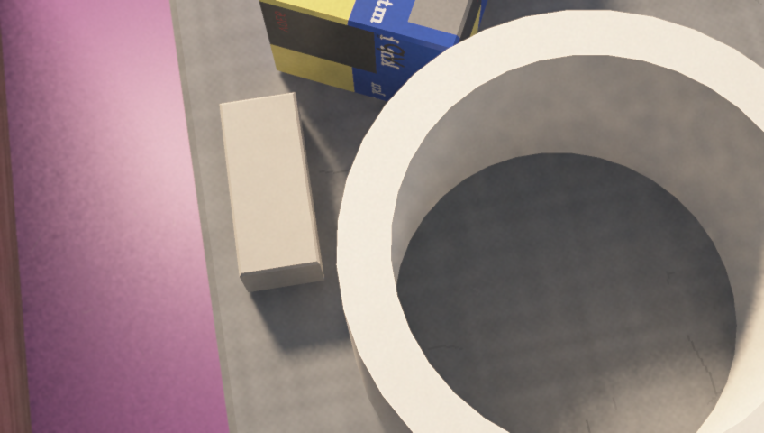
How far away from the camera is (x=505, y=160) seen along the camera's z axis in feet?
0.795

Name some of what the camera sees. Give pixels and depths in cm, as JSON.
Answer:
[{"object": "block", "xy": [270, 193], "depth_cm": 22.6}]

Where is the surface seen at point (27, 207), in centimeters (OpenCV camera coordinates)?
(-39.8, -1.0, 115.8)

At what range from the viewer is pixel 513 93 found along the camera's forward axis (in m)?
0.207

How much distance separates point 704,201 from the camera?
228 mm

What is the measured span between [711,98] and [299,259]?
90mm

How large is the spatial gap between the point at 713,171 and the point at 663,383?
4.7cm

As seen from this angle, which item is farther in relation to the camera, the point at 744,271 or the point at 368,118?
the point at 368,118

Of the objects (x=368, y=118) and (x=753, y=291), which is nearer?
(x=753, y=291)

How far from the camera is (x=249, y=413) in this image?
224 mm

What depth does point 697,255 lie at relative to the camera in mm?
234

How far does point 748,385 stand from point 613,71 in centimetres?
6.7

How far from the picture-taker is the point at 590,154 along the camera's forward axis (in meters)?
0.242

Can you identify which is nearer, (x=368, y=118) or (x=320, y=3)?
(x=320, y=3)

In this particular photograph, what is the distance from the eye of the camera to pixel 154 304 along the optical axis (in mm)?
1117

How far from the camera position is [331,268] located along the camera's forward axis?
0.235 metres

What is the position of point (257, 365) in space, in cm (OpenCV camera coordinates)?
(-2.8, 3.3, 22.8)
